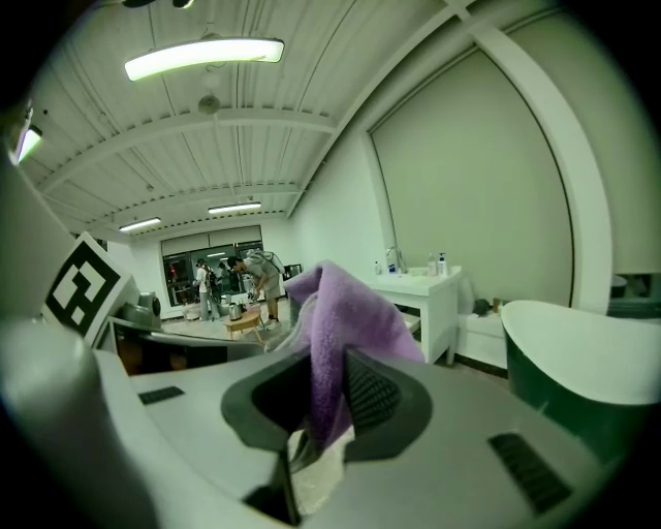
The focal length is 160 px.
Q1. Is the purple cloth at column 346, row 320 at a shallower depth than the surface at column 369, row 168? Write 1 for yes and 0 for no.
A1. 1

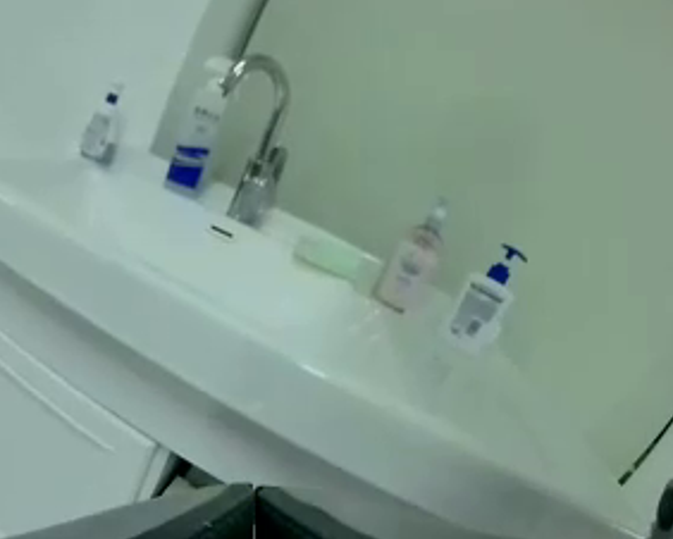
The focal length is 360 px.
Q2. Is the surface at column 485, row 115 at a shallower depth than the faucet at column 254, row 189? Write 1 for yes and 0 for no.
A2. 0

